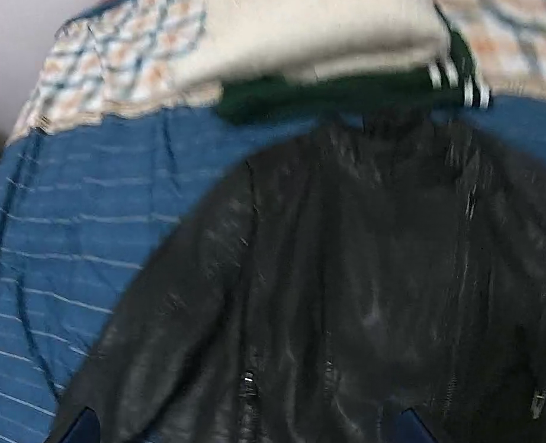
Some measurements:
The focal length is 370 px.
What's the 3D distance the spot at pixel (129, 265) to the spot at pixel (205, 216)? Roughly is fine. 13 cm
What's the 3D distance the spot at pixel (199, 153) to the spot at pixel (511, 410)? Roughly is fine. 51 cm
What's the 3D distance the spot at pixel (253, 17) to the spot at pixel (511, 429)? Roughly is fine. 55 cm
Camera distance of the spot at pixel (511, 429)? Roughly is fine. 24 cm
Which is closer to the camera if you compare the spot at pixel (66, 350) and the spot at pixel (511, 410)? the spot at pixel (511, 410)
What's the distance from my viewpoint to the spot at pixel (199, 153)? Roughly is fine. 53 cm
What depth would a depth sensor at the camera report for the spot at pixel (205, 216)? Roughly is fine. 45 cm
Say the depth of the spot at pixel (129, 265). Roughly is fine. 47 cm
